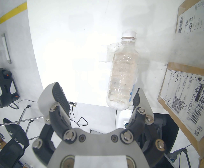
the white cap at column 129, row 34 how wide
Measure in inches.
0.8 inches.

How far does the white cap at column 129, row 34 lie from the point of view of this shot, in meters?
0.146 meters.

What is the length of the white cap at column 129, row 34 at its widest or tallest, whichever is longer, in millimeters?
28 millimeters.

